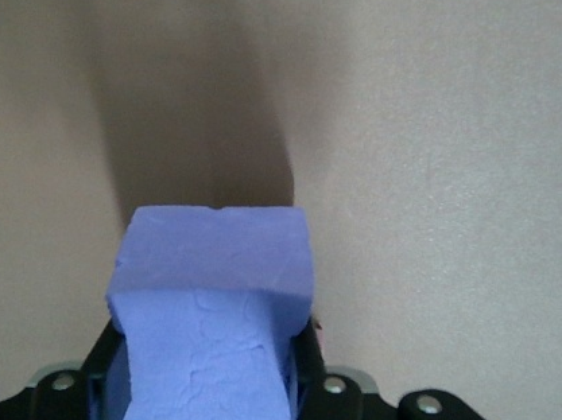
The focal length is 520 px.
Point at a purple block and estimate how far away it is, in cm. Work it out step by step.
Location: (209, 295)
Opposite edges: (126, 335), (293, 335)
Apparent size = 293 - 126 = 167 px
True size ≈ 4.5 cm
Depth = focal length · true size / apparent size = 520 · 4.5 / 167 = 14.0 cm
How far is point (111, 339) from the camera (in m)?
0.140
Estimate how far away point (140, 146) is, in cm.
20.3
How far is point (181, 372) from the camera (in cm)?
14.2
